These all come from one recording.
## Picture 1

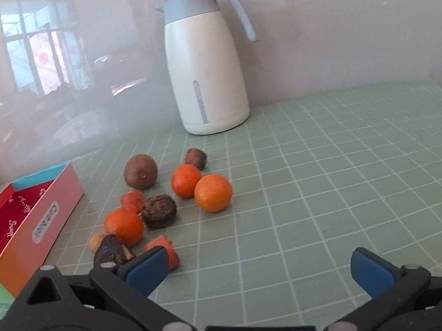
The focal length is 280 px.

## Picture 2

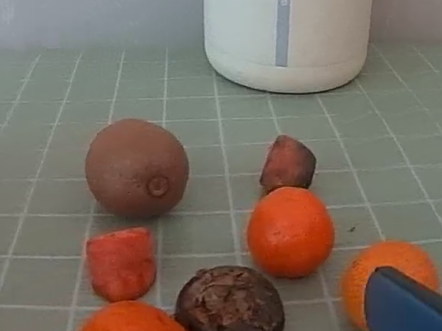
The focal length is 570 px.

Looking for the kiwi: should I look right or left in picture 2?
Left.
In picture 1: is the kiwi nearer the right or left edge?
Left.
